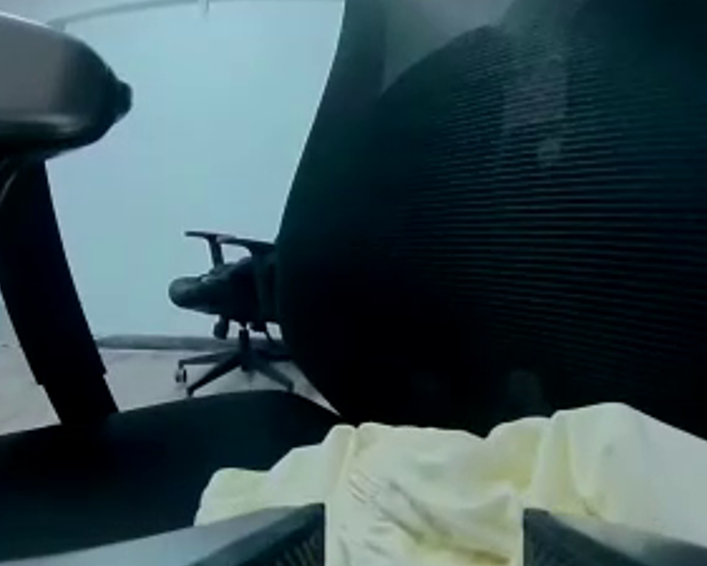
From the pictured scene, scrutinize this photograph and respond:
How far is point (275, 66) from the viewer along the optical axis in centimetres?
211.7

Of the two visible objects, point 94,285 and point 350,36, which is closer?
point 350,36

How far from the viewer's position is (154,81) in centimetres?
211.9

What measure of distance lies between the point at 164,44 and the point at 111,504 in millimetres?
2687

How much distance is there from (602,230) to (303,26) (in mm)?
2486

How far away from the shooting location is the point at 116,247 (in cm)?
220.3

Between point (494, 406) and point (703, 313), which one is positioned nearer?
point (703, 313)

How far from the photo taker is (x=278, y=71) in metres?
2.121

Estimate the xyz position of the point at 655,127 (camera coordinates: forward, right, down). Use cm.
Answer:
(13.9, 13.6, -7.7)

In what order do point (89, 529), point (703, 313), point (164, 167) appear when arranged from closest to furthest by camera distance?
point (703, 313) → point (89, 529) → point (164, 167)

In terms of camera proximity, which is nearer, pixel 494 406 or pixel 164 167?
pixel 494 406

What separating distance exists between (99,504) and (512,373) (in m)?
0.253

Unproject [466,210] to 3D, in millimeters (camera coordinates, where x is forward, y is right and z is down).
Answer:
(220, 67, -45)

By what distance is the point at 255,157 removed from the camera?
2162mm

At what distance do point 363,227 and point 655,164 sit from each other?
19.5 centimetres

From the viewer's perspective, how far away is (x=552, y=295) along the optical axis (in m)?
0.177

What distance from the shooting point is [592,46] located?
16.7 centimetres

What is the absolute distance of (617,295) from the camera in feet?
0.491

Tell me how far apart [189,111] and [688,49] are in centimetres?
246.7

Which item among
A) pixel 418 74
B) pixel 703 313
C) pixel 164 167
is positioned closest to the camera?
pixel 703 313

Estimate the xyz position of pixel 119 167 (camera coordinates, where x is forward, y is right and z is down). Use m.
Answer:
(2.158, -1.414, -0.708)

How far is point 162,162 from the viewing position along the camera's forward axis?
216.1 cm

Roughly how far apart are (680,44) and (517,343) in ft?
0.589
